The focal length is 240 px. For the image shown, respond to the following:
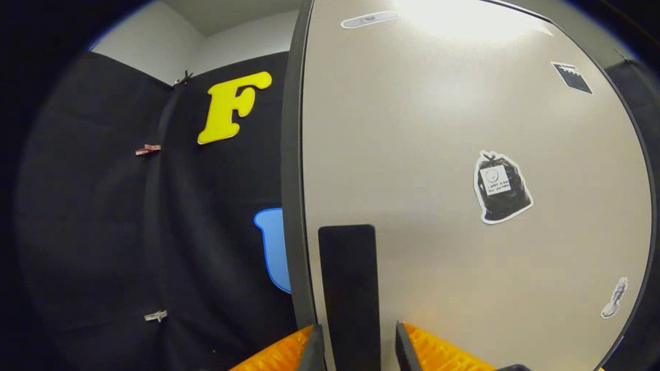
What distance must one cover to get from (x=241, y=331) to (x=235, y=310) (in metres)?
0.108

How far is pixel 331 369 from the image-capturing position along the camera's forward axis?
0.125 meters

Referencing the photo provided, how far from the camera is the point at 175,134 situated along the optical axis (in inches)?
30.98

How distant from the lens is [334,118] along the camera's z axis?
0.167m

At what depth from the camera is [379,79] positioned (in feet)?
0.532

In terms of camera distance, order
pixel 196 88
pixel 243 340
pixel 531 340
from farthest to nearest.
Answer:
pixel 196 88
pixel 243 340
pixel 531 340

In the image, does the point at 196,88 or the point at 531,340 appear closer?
the point at 531,340

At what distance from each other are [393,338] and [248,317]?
29.34 inches

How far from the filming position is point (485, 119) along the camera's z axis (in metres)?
0.133

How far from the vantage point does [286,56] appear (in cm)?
82.7

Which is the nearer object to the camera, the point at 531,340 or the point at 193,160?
the point at 531,340

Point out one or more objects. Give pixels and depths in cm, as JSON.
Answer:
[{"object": "cabinet door", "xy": [472, 136], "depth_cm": 13.5}]

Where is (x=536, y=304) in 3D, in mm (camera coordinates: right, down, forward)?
(150, 92, 97)

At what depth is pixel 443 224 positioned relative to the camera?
132 mm

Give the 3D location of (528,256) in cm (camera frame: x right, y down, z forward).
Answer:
(13.4, 4.9, 10.8)

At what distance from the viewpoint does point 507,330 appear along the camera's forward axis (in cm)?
10.1

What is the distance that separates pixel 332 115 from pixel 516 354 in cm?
26.7

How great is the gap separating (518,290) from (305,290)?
0.154 m
